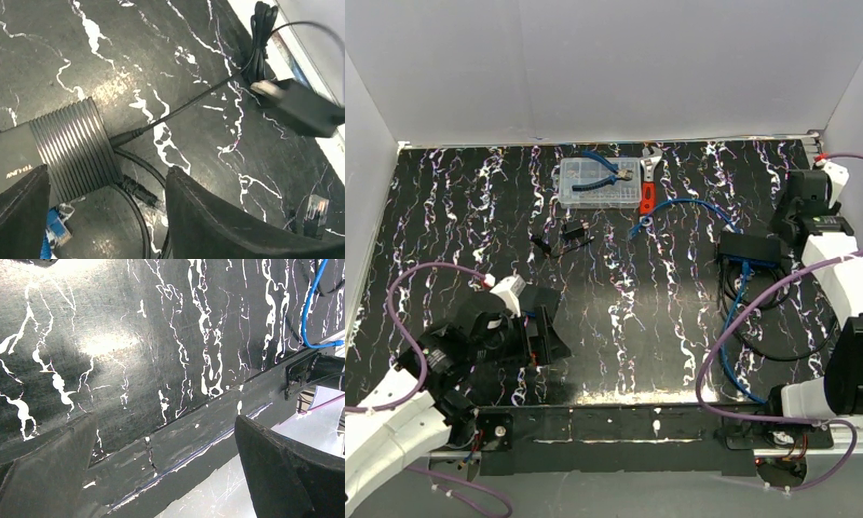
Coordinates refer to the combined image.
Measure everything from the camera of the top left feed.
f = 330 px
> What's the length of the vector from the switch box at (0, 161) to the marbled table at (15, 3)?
Approx. 132mm
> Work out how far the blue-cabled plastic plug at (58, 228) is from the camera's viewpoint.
Approx. 260mm
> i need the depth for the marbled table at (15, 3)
Approx. 258mm
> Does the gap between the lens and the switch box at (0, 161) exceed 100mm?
Yes
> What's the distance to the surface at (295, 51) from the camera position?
Approx. 307mm
